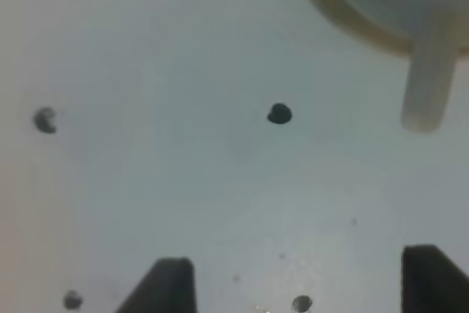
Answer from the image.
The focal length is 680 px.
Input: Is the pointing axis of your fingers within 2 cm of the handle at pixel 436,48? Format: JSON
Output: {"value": false}
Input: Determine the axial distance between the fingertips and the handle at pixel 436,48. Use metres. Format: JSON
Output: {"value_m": 0.057}
